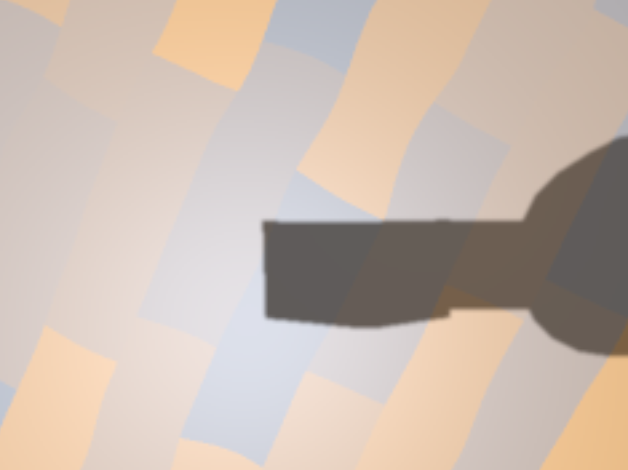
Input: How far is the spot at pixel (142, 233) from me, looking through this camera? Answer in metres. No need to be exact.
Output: 0.19 metres
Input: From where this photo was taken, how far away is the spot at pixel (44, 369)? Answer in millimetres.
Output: 199 millimetres
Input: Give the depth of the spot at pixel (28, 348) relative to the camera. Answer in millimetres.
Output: 199 millimetres
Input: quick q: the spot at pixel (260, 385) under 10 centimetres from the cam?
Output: Nope
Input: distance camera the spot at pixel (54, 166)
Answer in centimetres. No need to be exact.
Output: 20 centimetres
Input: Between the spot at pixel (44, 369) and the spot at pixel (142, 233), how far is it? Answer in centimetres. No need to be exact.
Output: 3 centimetres
